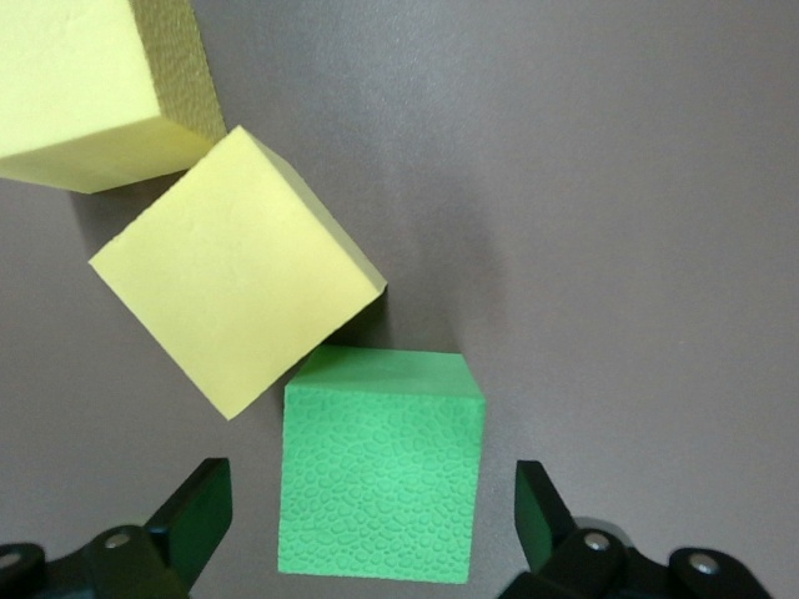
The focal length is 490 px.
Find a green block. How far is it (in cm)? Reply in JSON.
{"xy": [381, 468], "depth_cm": 14.5}
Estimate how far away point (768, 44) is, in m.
0.189
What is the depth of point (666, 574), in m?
0.100
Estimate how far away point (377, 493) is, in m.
0.146
